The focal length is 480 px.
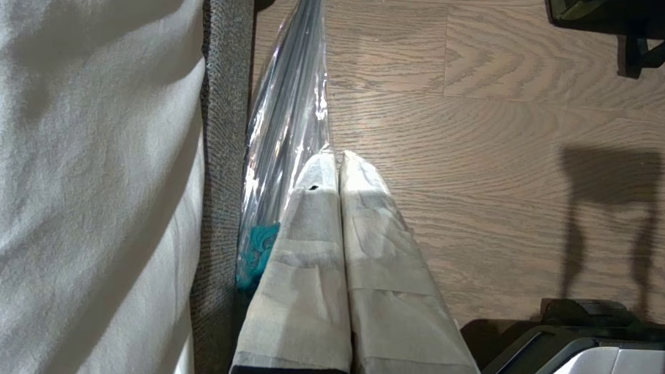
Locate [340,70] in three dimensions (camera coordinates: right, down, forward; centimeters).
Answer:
(0.9, -16.0, 65.7)

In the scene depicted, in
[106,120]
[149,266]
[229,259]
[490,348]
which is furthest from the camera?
[490,348]

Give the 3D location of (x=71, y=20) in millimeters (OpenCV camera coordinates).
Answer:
(-87, -55, 150)

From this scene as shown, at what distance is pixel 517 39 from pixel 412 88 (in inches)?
6.26

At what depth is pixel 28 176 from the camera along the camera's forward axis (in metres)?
0.129

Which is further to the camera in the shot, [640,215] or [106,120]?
[640,215]

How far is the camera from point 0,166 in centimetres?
11.9

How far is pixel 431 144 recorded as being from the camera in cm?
66.0

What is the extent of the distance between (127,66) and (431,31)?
54.9 centimetres

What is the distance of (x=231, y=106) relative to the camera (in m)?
0.411

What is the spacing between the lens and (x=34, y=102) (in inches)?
5.20

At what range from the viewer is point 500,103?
2.191 ft

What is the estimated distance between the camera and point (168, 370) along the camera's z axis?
0.248 meters

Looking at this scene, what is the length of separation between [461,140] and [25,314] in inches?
23.75

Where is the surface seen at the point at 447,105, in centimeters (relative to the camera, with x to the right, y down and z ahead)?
(15.4, -11.1, 66.4)

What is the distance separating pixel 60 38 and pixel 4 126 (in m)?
0.040

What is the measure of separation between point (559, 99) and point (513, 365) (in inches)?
14.35

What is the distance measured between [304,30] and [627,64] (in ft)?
1.456

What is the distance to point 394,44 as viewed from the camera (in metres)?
0.663

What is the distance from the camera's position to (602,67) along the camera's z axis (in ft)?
2.220

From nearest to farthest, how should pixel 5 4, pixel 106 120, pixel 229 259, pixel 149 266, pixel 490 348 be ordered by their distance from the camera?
1. pixel 5 4
2. pixel 106 120
3. pixel 149 266
4. pixel 229 259
5. pixel 490 348

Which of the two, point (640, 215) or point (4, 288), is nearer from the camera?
point (4, 288)

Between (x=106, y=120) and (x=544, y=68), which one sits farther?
(x=544, y=68)
